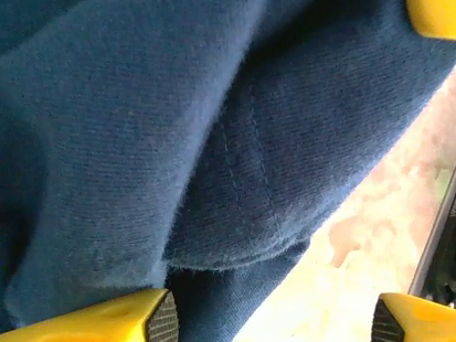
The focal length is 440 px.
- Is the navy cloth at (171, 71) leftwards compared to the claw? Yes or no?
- yes
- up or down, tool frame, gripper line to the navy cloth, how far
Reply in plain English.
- The vertical component of the navy cloth's offset from the gripper axis, in the wrist image, is 5.5 cm up.
